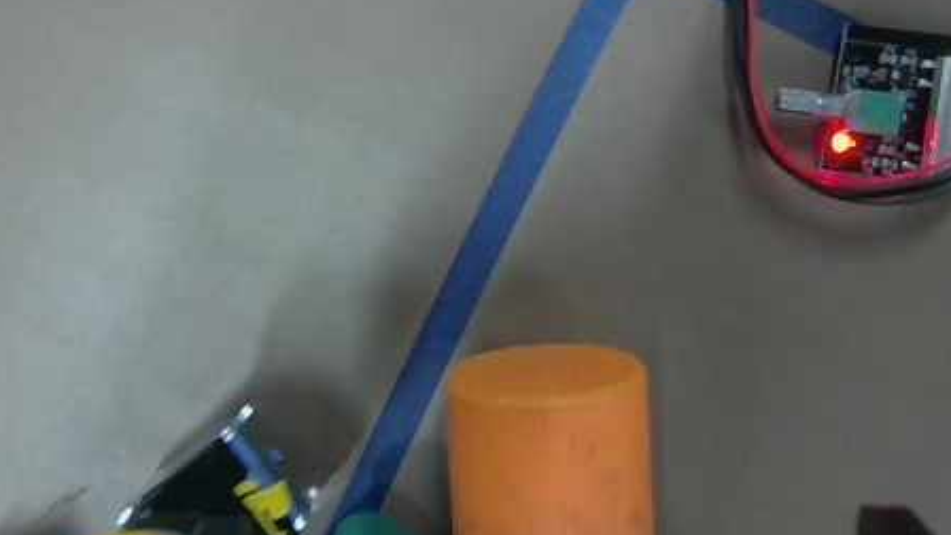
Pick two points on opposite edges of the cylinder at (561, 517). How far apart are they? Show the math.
Actual size ≈ 4.5 cm
Opposite edges: (452, 523), (653, 513)
Size in pixels = √((653 − 452)² + (523 − 513)²) = 201 px
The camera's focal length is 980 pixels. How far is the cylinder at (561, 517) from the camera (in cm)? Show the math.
Depth = focal length × actual size ÷ size in pixels = 980 × 4.5 ÷ 201 = 21.9 cm
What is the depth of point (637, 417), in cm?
21.3
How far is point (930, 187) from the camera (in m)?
0.226
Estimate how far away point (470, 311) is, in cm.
24.7
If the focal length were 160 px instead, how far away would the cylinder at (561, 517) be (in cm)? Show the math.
Depth = focal length × actual size ÷ size in pixels = 160 × 4.5 ÷ 201 = 3.6 cm
